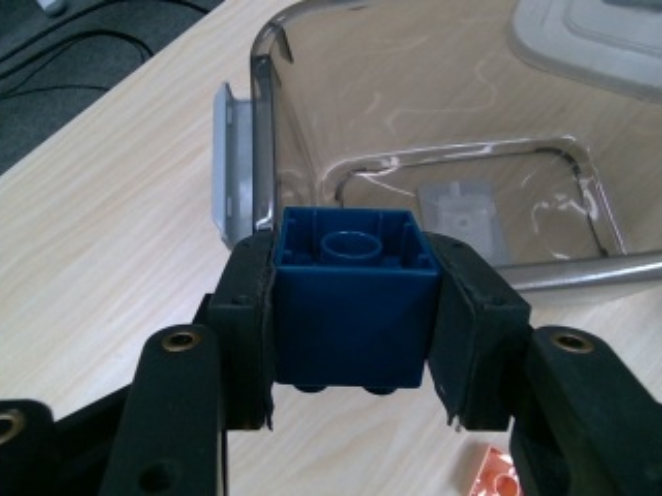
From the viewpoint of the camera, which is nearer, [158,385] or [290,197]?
[158,385]

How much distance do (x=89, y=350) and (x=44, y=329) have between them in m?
0.042

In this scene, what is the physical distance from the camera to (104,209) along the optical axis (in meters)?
0.347

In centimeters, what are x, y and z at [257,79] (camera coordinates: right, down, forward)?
(-3.7, -8.4, 22.2)

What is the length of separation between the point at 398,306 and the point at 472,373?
0.021m

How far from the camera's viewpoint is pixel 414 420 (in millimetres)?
273

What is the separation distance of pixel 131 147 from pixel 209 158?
0.236ft

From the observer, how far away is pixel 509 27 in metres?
0.378

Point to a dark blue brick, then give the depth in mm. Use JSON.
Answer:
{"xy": [350, 300], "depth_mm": 92}

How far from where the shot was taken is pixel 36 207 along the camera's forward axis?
1.161 feet

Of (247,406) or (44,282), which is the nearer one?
(247,406)

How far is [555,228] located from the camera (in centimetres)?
31.1

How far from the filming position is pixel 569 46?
14.05 inches

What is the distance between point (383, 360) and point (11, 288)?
1.128 ft

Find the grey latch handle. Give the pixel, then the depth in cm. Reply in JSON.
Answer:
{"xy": [230, 164], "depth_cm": 21.3}

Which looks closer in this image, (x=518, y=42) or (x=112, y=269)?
(x=112, y=269)

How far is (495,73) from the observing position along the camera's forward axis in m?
0.365

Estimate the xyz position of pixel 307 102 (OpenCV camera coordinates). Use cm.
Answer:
(-1.5, -9.0, 27.8)

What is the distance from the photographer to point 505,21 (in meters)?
0.384
